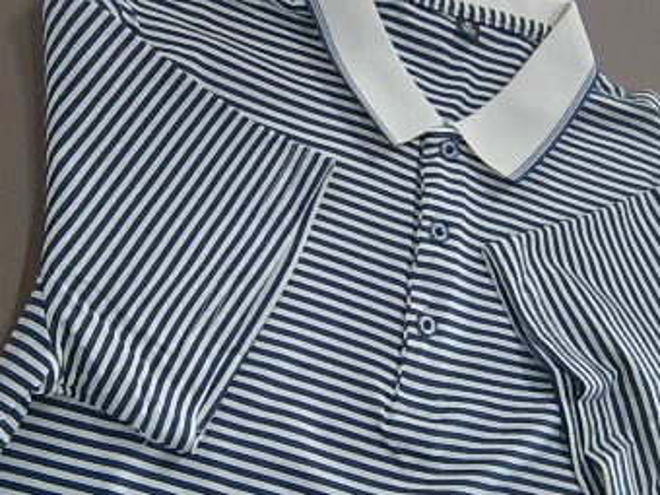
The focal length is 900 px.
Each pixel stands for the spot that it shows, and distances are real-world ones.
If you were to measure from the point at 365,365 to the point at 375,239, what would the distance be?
0.219ft

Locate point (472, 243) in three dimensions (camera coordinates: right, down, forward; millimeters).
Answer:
(76, -2, 488)

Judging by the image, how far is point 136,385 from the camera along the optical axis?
0.39 m

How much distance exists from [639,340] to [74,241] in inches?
12.13

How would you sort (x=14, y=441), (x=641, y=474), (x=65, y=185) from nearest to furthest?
(x=14, y=441), (x=65, y=185), (x=641, y=474)

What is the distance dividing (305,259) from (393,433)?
0.09 m

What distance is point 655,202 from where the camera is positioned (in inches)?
21.61

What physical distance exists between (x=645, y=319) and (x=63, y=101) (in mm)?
335

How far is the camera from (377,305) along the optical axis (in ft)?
1.48

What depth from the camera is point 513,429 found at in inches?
17.99

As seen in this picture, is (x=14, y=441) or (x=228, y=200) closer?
(x=14, y=441)

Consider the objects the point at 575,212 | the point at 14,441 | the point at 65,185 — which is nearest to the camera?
the point at 14,441

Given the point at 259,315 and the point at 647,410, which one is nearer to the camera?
the point at 259,315

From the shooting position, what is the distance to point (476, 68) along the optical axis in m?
0.53

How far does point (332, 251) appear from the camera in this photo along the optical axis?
1.485ft

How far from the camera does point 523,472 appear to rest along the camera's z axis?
455 millimetres

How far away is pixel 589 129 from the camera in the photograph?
1.795 feet

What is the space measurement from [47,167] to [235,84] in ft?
0.35

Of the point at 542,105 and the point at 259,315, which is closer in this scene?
the point at 259,315

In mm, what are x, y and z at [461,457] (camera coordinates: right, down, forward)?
(63, 102, 442)

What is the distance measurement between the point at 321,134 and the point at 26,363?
193 millimetres

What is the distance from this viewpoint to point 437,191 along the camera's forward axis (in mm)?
483

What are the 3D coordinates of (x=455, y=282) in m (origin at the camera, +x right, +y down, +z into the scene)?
(0.064, 0.018, 0.472)
